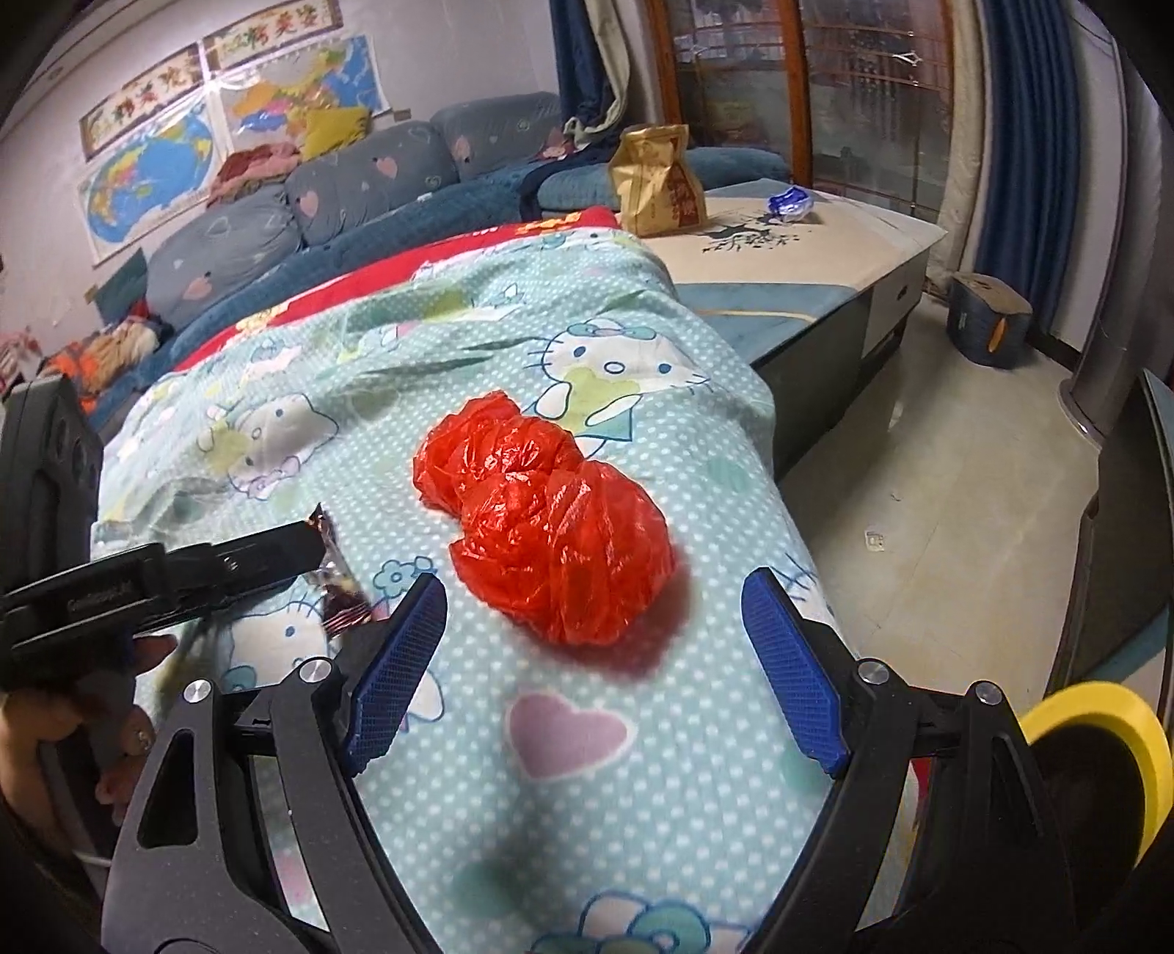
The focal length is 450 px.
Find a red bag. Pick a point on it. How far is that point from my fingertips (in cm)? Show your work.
Where the fingertips would meet: at (590, 592), depth ≈ 12.9 cm
Red bag: at (547, 525), depth ≈ 12.8 cm
Forward = object depth - fingertip depth = 12.8 - 12.9 = -0.1 cm
Right of the fingertips ≈ -1.2 cm
Down from the fingertips ≈ -2.0 cm
Total distance = √(forward² + right² + down²) = √((-0.1)² + (-1.2)² + (-2.0)²) = 2.3 cm
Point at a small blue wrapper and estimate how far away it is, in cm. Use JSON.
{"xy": [791, 202], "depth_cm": 87.1}
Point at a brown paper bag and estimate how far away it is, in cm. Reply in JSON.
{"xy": [657, 180], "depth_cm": 78.4}
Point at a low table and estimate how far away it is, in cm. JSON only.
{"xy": [844, 243], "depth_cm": 78.5}
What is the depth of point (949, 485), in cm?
79.8
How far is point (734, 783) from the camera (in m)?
0.10
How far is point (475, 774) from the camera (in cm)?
11.4
